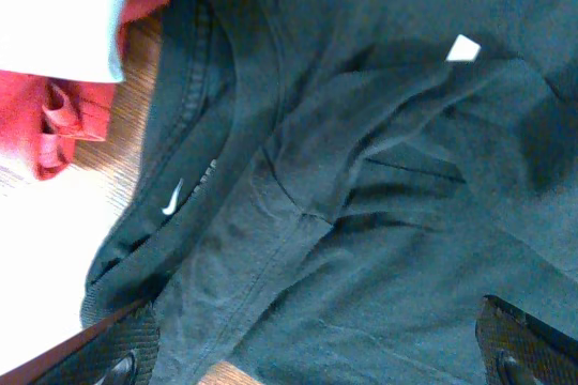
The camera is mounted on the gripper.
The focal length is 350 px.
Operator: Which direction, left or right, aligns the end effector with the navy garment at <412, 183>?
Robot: Easy: right.
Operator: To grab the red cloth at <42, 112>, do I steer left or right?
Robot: Left for the red cloth at <42, 112>.
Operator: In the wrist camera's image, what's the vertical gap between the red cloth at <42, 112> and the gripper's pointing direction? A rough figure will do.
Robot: 4 centimetres up.
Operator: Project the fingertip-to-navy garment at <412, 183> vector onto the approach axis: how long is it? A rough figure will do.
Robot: That'd be 8 centimetres.
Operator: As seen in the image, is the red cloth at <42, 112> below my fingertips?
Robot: No.
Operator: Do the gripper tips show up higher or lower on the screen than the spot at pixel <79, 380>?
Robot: In the shot, the gripper tips appear higher than the spot at pixel <79, 380>.
